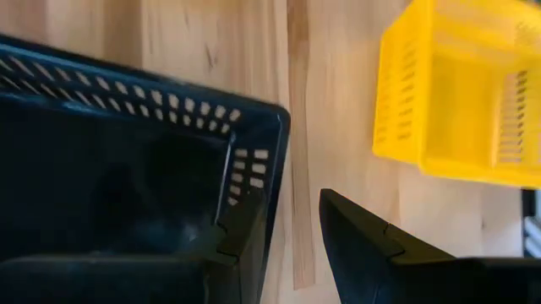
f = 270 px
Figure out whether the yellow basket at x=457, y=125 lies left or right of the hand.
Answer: Right
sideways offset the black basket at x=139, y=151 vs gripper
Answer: 8.3 centimeters left
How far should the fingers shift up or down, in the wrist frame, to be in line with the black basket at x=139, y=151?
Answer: 0.6 centimeters up
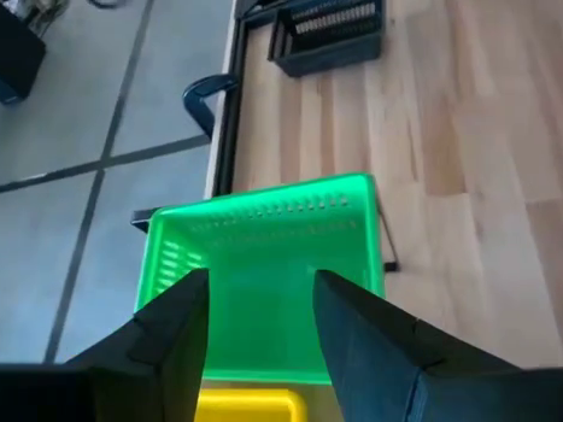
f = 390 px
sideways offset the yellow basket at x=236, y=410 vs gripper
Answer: 0.8 centimeters left
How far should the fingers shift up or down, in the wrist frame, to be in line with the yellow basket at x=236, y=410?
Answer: 13.1 centimeters down
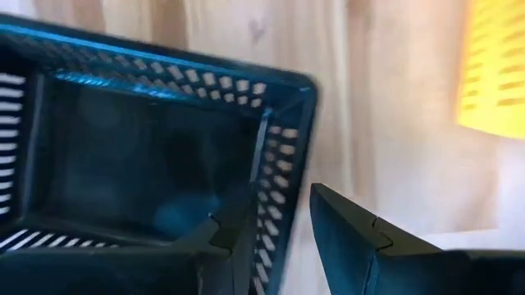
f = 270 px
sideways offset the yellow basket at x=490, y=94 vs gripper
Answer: 10.0 centimeters right
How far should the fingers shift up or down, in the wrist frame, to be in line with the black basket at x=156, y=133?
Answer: 1.4 centimeters up
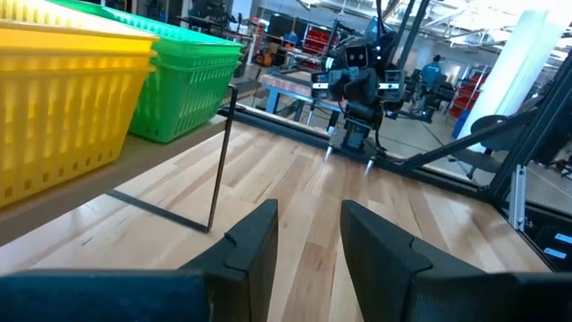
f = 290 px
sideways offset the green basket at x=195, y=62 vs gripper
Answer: 7.0 centimeters left
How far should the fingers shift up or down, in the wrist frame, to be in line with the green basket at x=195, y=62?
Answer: 5.4 centimeters up
